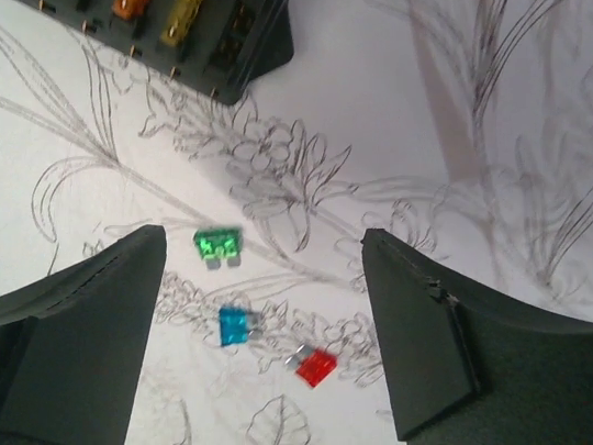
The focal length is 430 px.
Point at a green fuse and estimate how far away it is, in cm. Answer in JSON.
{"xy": [216, 244], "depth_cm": 18.5}
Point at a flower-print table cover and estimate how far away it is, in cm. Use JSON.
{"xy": [440, 110], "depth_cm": 16.1}
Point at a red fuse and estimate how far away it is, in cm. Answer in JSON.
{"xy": [312, 363], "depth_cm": 20.7}
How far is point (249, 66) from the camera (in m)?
0.138
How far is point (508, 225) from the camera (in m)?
0.177
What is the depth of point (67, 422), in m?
0.080
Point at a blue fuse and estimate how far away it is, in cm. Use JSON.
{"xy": [238, 323], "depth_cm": 19.9}
